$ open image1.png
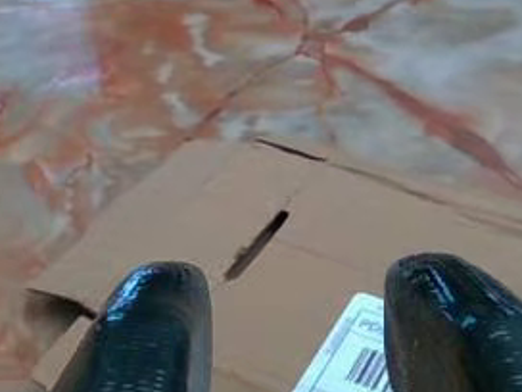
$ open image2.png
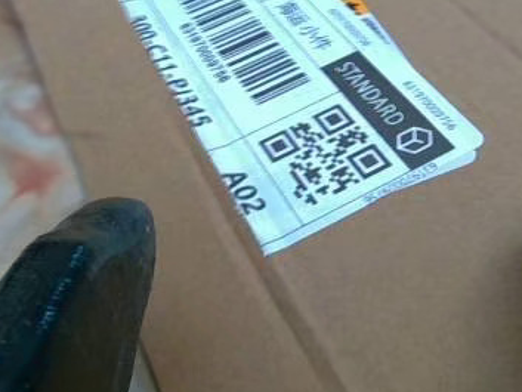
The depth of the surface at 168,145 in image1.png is 345 millimeters.
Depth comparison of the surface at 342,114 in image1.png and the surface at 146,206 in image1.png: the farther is the surface at 342,114 in image1.png.
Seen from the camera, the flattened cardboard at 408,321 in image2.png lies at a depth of 102 millimeters.
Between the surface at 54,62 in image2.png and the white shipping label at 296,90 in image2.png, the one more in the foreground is the white shipping label at 296,90 in image2.png.
